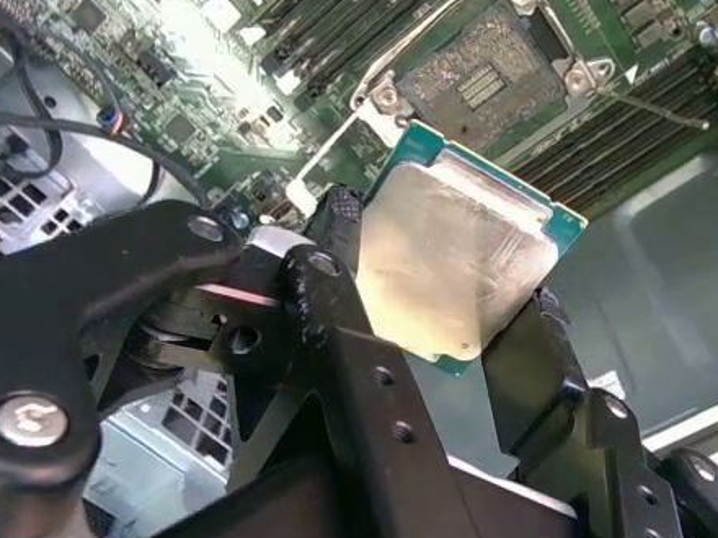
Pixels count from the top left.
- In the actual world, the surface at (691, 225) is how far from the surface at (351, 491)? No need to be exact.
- That's roughly 10 inches.
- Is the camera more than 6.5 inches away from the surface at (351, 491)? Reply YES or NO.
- NO.
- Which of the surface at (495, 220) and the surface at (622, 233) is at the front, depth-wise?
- The surface at (495, 220), by the look of it.
